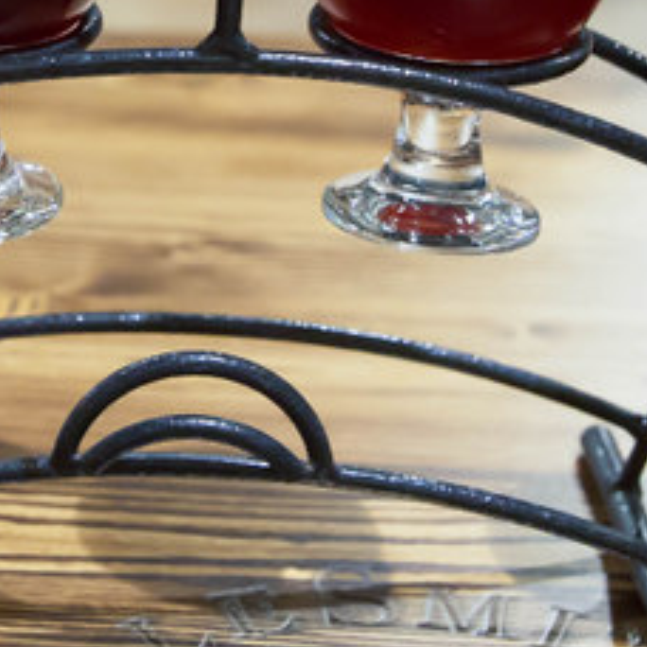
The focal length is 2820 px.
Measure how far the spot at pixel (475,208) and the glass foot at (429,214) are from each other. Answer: 0.4in
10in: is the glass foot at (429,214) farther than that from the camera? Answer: yes
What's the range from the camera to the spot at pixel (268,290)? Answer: 25.2in
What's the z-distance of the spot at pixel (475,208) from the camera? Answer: 23.0in
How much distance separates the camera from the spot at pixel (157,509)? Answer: 23.7in
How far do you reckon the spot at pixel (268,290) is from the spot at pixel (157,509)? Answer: 2.5in
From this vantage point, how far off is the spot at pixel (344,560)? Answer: 23.4in
